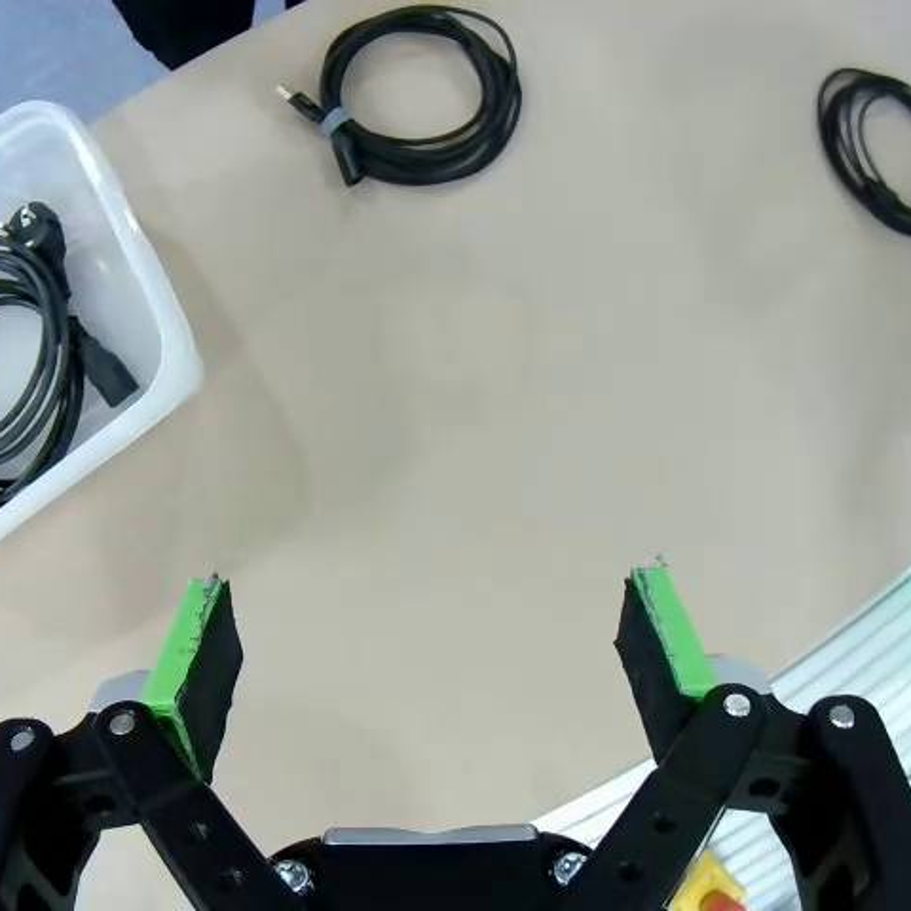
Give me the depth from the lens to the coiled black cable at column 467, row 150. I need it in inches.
16.5

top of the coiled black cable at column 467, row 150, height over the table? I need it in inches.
0.7

